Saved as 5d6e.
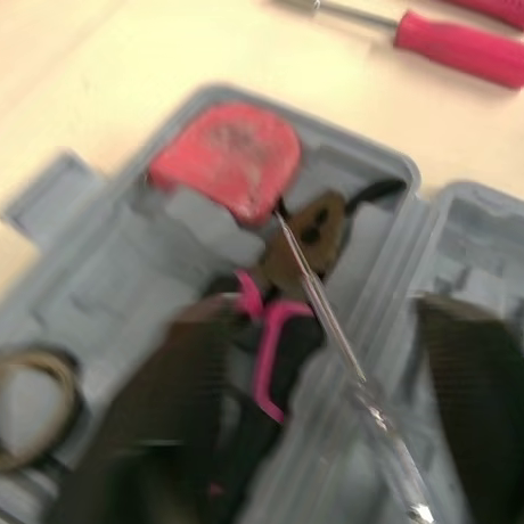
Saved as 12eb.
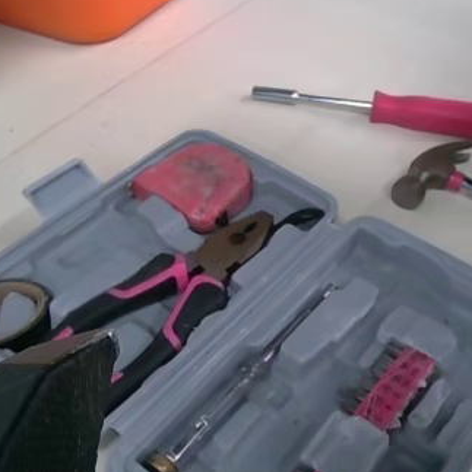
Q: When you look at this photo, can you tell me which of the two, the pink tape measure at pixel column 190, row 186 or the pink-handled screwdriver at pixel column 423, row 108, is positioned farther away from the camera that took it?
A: The pink-handled screwdriver
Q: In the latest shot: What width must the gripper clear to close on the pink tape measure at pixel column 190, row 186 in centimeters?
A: About 6.1 centimeters
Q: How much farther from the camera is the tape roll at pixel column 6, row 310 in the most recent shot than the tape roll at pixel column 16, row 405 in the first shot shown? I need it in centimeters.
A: 13.6 centimeters
